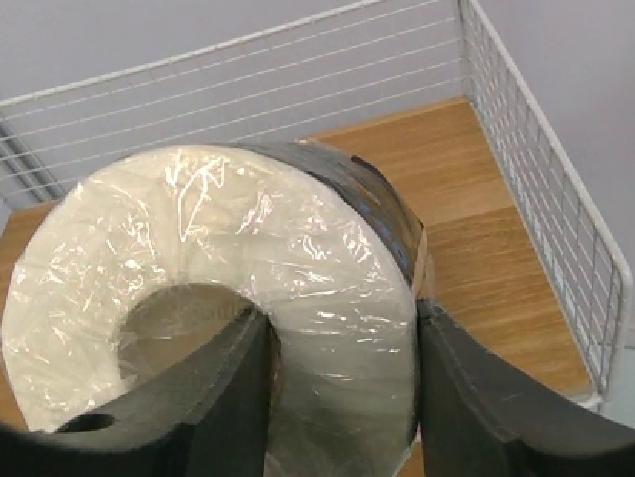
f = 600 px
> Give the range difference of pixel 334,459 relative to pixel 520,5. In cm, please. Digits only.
-28.3
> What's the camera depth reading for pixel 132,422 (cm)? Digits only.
7.5
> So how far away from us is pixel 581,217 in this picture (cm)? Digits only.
19.4
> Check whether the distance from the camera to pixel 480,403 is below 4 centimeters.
no
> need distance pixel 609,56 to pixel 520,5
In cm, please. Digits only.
7.4
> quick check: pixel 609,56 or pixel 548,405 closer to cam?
pixel 548,405
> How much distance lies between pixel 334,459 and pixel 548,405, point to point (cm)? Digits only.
6.9
